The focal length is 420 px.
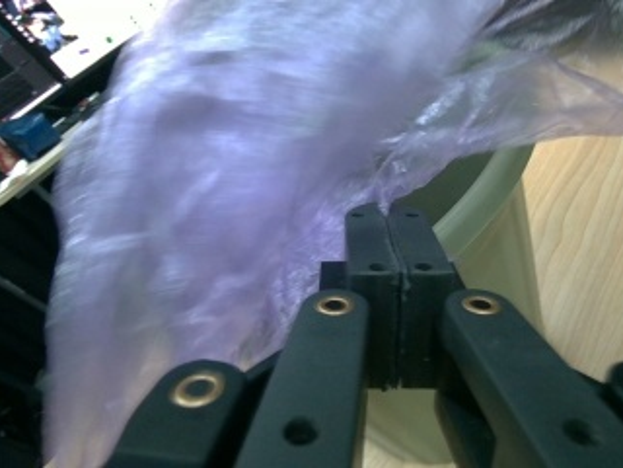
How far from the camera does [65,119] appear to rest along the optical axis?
1.65 metres

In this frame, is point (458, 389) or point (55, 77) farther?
point (55, 77)

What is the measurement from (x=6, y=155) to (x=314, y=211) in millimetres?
1593

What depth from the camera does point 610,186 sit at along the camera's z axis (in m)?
0.34

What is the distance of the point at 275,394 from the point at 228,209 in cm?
8.0

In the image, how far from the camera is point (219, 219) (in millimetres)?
128

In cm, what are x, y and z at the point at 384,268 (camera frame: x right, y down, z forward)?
(1.4, 0.7, 8.2)

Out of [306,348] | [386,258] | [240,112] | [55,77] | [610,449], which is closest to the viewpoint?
[610,449]

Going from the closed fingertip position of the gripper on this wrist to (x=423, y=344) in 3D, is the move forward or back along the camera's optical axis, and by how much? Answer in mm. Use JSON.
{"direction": "back", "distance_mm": 29}

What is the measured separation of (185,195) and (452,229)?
0.09 meters

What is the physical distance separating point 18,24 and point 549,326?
1.94 meters

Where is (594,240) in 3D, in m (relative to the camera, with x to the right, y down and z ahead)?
(0.225, 0.005, 0.315)

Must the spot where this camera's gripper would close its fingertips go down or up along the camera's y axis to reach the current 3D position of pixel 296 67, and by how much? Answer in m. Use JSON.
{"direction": "up", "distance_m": 0.057}

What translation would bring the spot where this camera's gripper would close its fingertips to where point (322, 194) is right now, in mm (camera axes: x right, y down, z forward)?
(-16, -20, 19)

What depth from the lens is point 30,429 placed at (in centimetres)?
145.8

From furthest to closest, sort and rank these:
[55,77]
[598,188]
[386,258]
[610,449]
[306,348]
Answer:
[55,77] > [598,188] > [386,258] > [306,348] > [610,449]

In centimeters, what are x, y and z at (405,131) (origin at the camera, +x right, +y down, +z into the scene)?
(3.0, -3.2, 13.0)

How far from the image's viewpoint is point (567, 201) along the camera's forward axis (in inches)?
13.93

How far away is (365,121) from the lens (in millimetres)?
127

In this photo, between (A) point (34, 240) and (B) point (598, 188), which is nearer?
(B) point (598, 188)

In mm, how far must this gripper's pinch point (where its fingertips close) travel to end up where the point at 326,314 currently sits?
44

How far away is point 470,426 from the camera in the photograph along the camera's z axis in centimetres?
6.9

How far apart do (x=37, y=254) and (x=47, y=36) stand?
86.1 centimetres

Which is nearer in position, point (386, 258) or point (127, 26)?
point (386, 258)

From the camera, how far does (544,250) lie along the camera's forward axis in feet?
1.10

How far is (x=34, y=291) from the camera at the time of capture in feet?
6.06

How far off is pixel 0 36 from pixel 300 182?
6.258 ft
